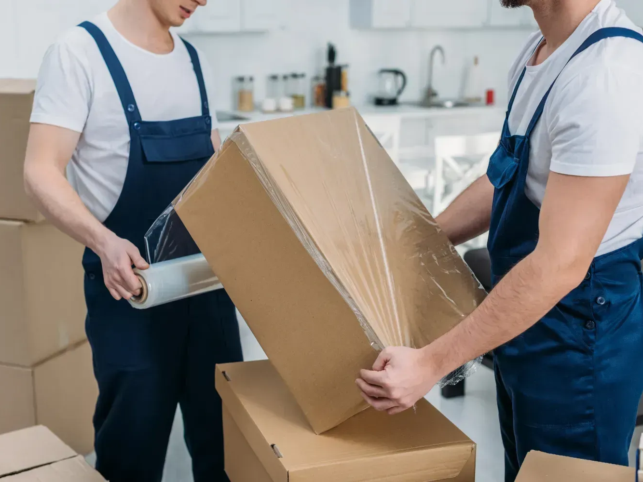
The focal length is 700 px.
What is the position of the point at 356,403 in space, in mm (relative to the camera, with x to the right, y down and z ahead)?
(51, 240, 1035)

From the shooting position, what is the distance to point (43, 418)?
201cm

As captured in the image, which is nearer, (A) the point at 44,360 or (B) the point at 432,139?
(A) the point at 44,360

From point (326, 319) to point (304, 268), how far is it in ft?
0.26

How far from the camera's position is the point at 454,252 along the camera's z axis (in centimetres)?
120

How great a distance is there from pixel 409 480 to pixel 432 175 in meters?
3.51

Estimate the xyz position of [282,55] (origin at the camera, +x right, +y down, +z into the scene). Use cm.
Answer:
(-25, -121, 455)

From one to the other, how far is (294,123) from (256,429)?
49 cm

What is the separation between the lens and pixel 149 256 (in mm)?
1363

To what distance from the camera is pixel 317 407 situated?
1065 millimetres

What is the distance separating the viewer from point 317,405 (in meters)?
1.06

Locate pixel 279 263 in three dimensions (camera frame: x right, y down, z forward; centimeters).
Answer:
(-6, 3, 103)

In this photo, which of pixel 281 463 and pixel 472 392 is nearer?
pixel 281 463

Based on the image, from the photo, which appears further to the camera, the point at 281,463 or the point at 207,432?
the point at 207,432

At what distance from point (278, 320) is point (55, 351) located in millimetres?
1219

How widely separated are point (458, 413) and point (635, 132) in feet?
5.75

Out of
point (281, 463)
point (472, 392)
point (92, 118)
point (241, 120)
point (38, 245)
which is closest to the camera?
point (281, 463)

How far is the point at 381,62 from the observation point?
4899mm

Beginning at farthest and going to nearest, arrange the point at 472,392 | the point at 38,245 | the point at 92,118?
the point at 472,392
the point at 38,245
the point at 92,118

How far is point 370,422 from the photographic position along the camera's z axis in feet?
3.64

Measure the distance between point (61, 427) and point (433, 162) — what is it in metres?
3.54

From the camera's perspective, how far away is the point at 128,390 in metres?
1.49

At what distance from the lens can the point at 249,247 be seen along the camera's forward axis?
105cm
